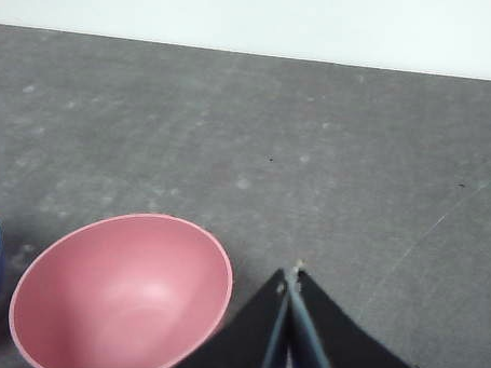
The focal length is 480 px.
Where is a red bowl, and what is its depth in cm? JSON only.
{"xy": [128, 291], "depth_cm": 40.9}
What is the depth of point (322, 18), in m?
0.761
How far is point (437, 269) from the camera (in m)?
0.465
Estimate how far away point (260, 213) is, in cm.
51.4
